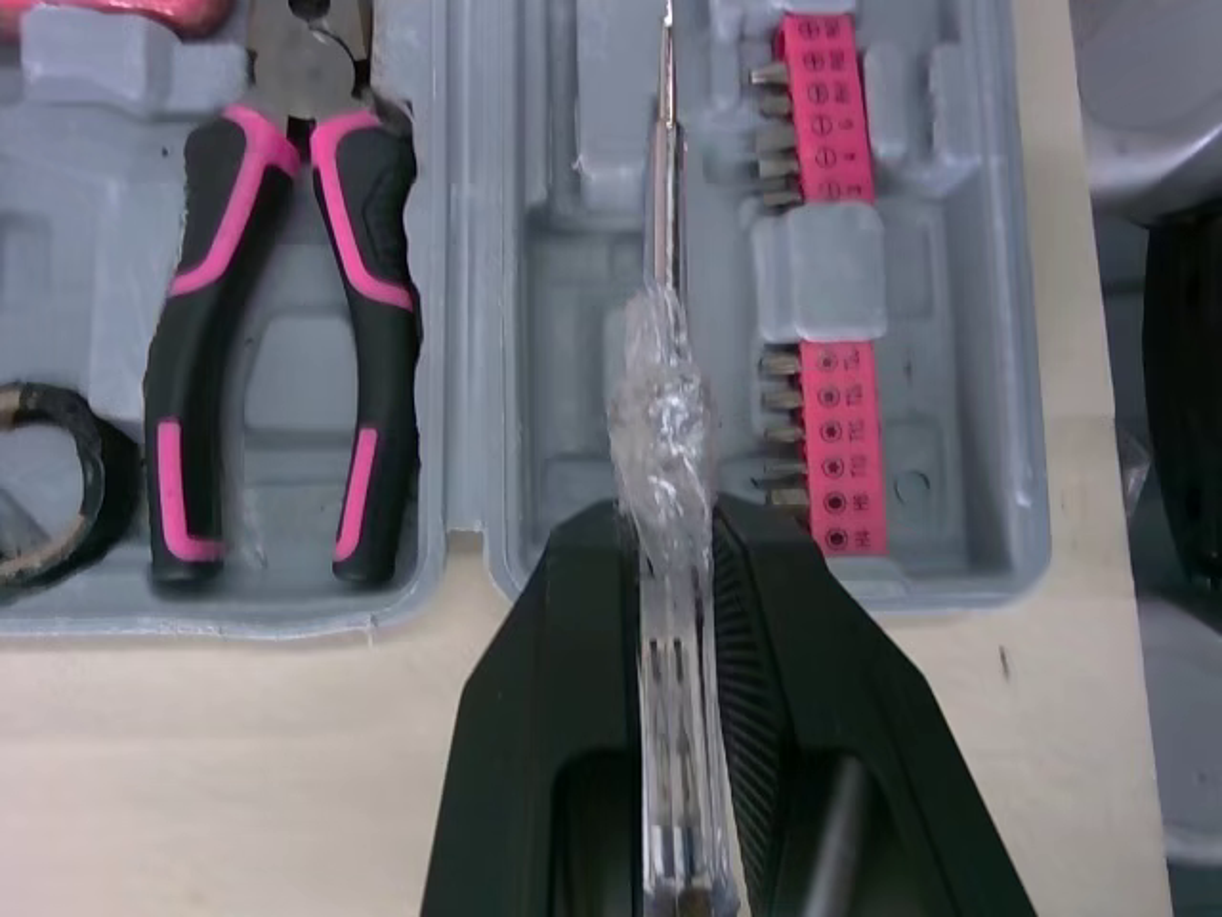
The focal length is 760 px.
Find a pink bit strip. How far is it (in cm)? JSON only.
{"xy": [825, 115], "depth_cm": 16.8}
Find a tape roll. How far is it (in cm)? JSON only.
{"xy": [94, 480], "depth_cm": 15.7}
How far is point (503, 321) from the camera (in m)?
0.160
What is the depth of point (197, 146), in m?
0.163
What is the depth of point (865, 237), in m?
0.163
